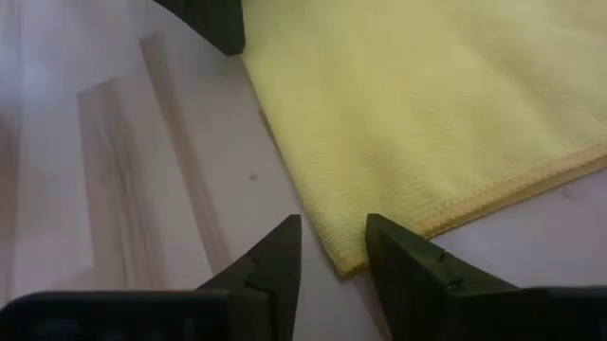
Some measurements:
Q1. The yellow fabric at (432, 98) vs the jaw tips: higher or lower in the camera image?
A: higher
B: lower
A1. A

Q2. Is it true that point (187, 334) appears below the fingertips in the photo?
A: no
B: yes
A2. B

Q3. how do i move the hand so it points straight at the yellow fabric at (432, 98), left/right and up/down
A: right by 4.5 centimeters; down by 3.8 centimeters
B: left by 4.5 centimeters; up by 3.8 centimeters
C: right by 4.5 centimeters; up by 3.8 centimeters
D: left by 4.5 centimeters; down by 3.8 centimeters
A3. C

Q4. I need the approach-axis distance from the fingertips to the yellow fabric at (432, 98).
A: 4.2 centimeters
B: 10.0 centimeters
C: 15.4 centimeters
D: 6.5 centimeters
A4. A

